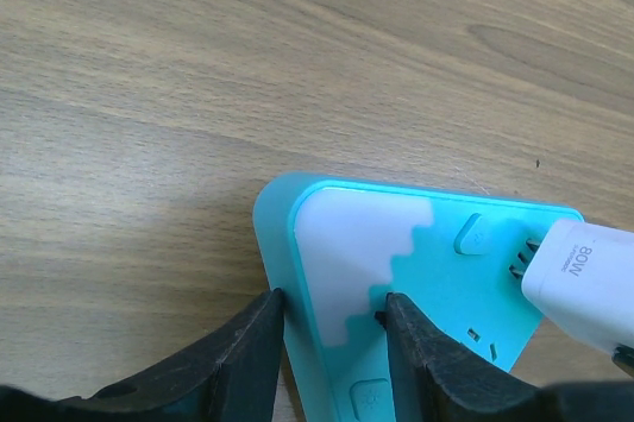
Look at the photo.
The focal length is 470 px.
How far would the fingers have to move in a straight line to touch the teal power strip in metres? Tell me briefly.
Around 0.022 m, I'd say.

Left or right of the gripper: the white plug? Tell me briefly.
The white plug? right.

